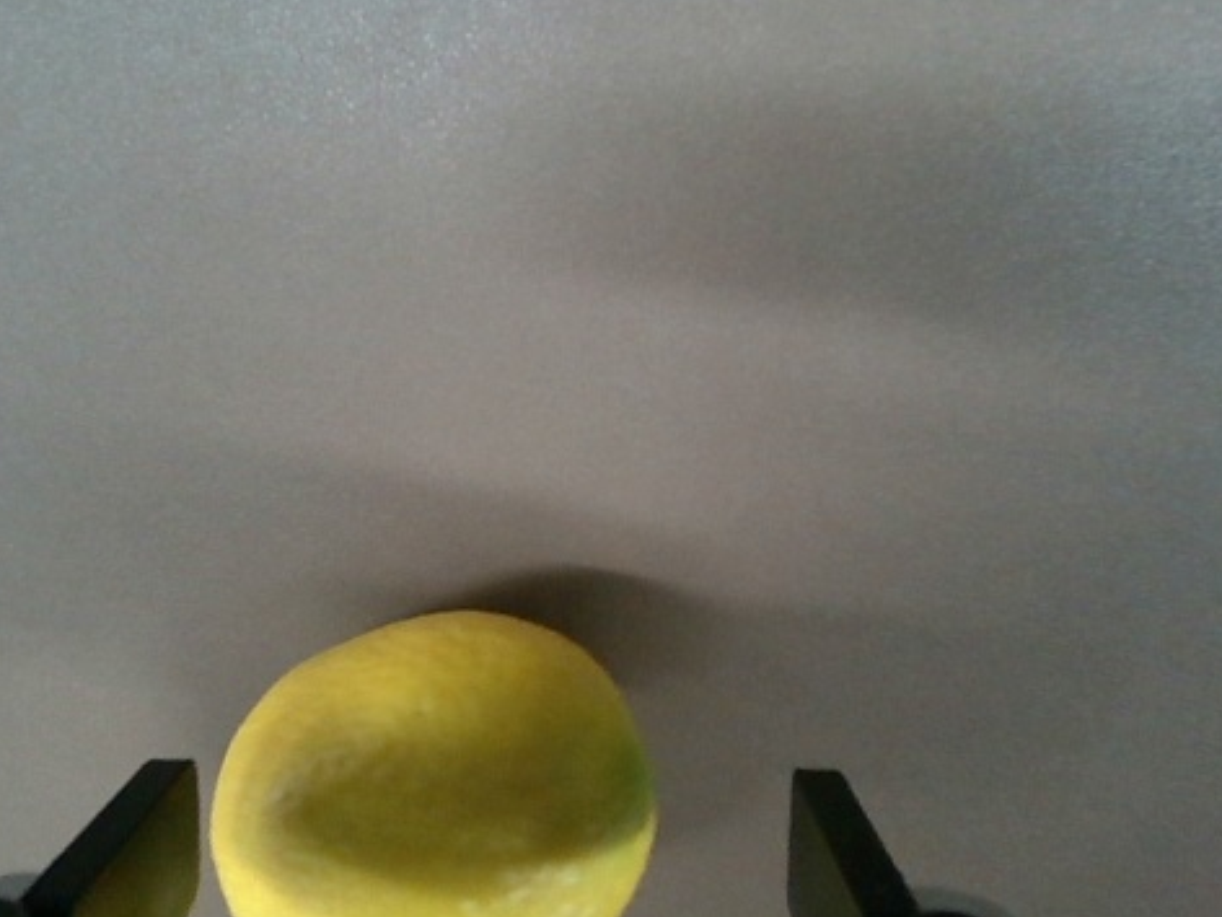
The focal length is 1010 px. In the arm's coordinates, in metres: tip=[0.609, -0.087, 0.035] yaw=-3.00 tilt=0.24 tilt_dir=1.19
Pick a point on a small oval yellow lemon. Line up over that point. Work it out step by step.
Small oval yellow lemon: pixel (436, 812)
Where the gripper would land: (496, 818)
Gap right in the picture ≈ -0.005 m
Gap up in the picture ≈ 0.014 m
Picture right, in the arm's axes = (cos(yaw), sin(yaw)) = (cos(-3.00), sin(-3.00)) = (-0.990, -0.141)
Picture up, in the arm's axes = (-sin(yaw), cos(yaw)) = (0.141, -0.990)
Move = gap right × picture right + gap up × picture up = -0.005 × (-0.990, -0.141) + 0.014 × (0.141, -0.990) = (0.007, -0.013) m
Target = tip + move = (0.609, -0.087) + (0.007, -0.013) = (0.616, -0.100) m
Length of the move = √(0.007² + (-0.013)²) = 0.015 m
Lined up before the move (within 0.02 m)? 0.015 < 0.02, so yes
